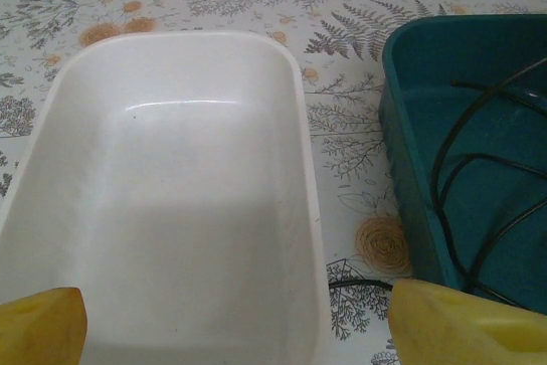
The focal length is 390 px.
- Which side of the fingers is the white tray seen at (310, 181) on, and how far over? Measure in cm. A rough figure will do.
- 4 centimetres to the right
- Suppose you drive the end effector forward by 23 centimetres. Would you still come up short of the white tray? Return a boolean.
- false
